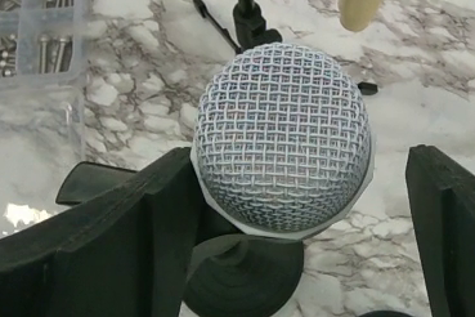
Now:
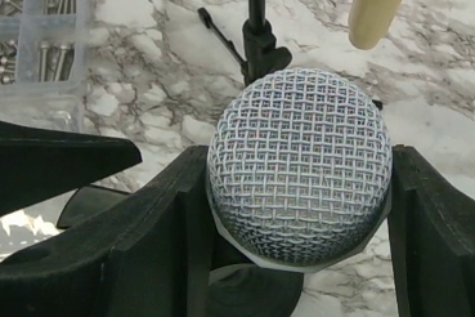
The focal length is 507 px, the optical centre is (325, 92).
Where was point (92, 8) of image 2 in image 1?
[89, 1]
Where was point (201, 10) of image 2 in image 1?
[196, 0]
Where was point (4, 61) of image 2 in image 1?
[5, 55]
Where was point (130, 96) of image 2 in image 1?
[129, 85]
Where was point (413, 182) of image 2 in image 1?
on the gripper
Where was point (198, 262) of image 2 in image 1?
on the gripper
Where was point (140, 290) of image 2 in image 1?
on the gripper
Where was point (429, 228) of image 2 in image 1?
on the gripper
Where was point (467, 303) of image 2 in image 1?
on the gripper
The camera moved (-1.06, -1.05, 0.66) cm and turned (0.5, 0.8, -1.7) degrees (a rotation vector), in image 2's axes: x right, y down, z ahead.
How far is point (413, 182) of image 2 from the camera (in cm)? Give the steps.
Same point in image 1: it moves with the camera, so can't triangulate
Depth ≈ 11.2 cm
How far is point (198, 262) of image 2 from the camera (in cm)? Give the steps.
Same point in image 1: it moves with the camera, so can't triangulate
Depth ≈ 12.2 cm
